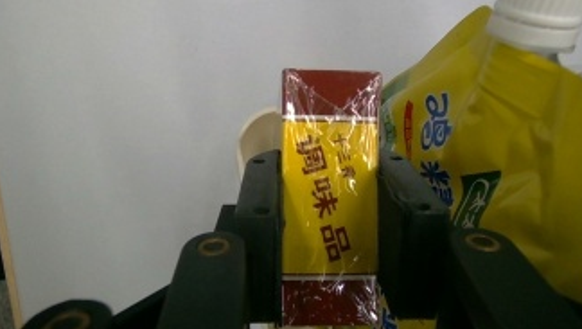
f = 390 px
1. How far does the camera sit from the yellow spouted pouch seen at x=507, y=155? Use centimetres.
10.7
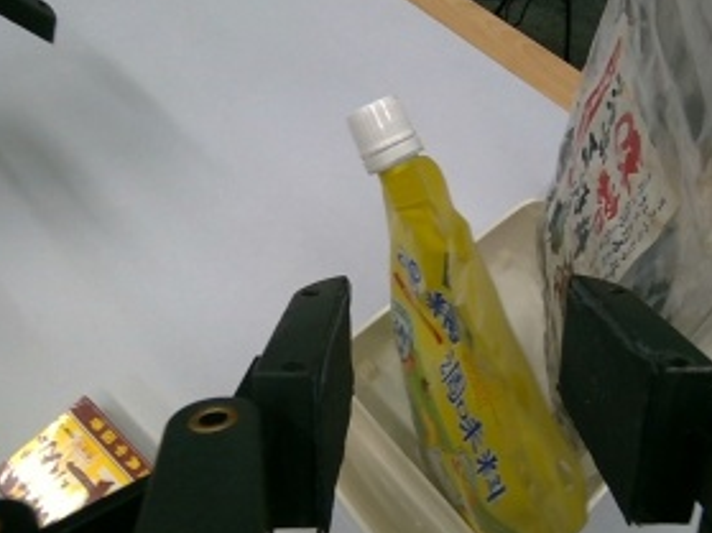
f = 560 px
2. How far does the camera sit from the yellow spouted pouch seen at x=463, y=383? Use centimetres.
20.5
